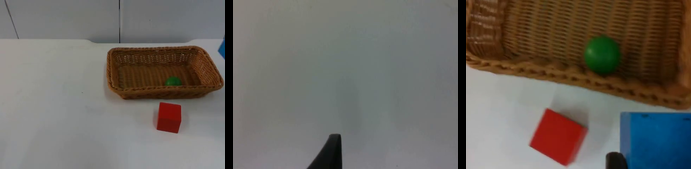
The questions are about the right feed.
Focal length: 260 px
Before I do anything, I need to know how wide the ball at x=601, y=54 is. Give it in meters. Something like 0.042 m.
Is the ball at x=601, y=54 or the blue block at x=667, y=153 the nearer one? the blue block
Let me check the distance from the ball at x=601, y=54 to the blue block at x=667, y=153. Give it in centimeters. Close to 20.9 cm.
